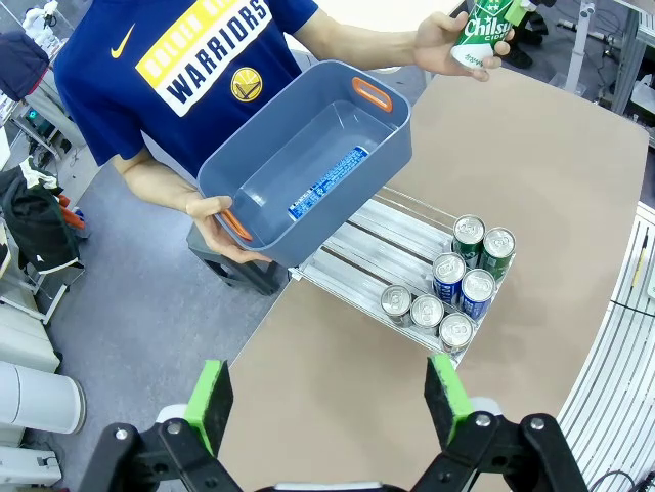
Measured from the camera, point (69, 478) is 165 centimeters away.
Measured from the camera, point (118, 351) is 192 centimeters away.
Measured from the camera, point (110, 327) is 200 centimeters away.
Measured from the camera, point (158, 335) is 188 centimeters away.
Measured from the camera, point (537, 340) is 58 centimeters away.
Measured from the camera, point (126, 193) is 248 centimeters away.
